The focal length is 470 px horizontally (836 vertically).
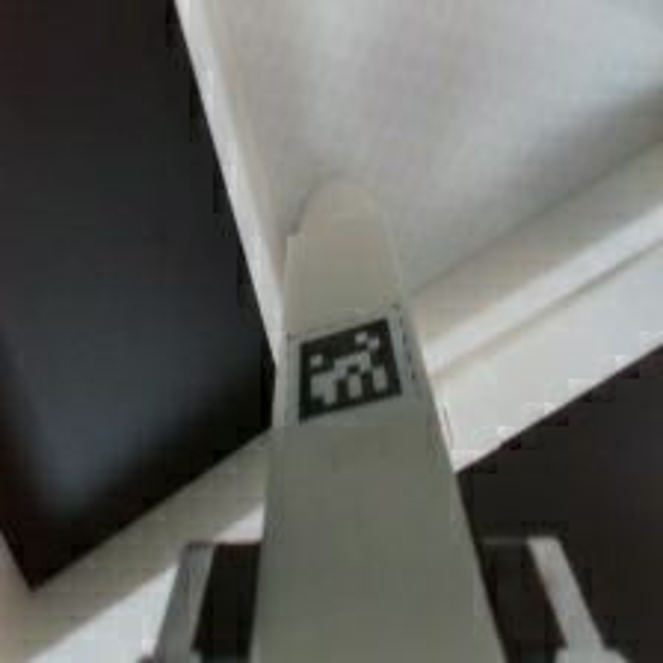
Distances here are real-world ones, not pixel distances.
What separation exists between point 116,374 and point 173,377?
22 mm

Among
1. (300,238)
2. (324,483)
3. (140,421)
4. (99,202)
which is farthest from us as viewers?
(140,421)

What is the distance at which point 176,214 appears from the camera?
170 mm

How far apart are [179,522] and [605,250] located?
16.0cm

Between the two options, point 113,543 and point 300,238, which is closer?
point 300,238

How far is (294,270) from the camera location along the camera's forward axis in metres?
0.128

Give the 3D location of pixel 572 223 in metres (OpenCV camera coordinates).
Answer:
(0.080, -0.020, 0.159)

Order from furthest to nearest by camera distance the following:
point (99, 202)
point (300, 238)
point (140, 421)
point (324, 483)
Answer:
1. point (140, 421)
2. point (99, 202)
3. point (300, 238)
4. point (324, 483)

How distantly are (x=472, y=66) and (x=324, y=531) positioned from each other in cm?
11.9

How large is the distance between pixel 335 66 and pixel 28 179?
11.1 centimetres

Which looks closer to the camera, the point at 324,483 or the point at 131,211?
the point at 324,483

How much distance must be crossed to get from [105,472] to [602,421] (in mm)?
207

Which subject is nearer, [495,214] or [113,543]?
[495,214]

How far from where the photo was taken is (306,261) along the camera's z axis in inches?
5.11

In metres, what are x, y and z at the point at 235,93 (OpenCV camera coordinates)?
(-0.032, -0.041, 0.146)

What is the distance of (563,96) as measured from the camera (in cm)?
16.2

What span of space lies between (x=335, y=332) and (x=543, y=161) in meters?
0.101

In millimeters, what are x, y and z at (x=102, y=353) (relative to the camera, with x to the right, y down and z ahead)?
(-91, 6, 182)

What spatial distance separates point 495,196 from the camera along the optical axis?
17.0 cm

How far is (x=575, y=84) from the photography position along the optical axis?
0.530ft

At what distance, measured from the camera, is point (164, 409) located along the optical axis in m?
0.188

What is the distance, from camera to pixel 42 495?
0.196 m

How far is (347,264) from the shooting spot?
12.5 cm
